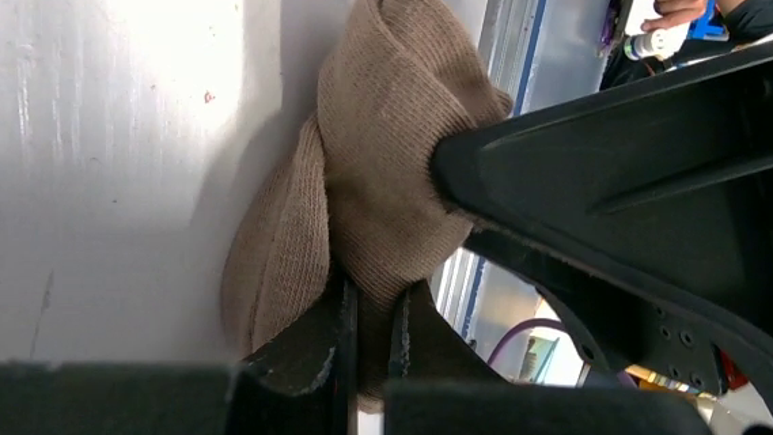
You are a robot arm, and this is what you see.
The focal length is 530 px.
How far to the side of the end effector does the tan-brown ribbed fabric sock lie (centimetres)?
0.7 cm left or so.
